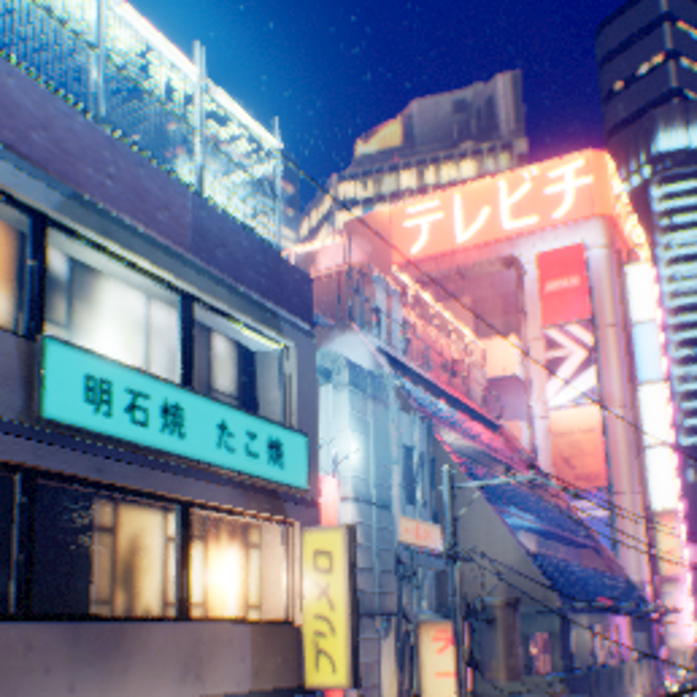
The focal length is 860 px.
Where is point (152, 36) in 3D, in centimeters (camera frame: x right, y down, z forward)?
(-276, -428, 1278)

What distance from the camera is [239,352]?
14.3 metres

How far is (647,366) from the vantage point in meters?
46.9

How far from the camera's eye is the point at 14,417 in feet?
29.5

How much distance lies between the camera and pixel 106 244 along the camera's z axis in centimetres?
1101

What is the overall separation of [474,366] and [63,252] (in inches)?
1339

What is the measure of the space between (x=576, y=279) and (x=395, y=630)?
3126 cm

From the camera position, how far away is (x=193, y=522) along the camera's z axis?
12.3 metres

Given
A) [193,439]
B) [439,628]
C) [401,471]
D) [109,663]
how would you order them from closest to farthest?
[109,663] < [193,439] < [439,628] < [401,471]

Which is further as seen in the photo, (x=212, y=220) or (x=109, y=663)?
(x=212, y=220)

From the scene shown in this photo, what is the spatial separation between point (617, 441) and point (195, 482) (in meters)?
37.0

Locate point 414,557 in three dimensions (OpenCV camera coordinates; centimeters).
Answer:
(161, 520, 2066)

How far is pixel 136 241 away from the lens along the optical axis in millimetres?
11451

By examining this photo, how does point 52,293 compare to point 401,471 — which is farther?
point 401,471

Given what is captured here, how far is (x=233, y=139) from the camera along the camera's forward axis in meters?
82.4

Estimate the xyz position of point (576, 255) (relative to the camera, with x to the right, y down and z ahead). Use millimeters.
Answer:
(12304, -4722, 47824)

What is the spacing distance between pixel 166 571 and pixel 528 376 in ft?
121

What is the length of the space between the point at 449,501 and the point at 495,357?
29.1m

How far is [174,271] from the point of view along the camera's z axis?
12.1 meters

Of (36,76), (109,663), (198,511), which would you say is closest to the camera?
(109,663)

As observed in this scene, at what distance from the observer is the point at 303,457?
1412 cm

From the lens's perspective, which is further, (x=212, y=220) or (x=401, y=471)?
(x=401, y=471)

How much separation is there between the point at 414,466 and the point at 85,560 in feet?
45.2
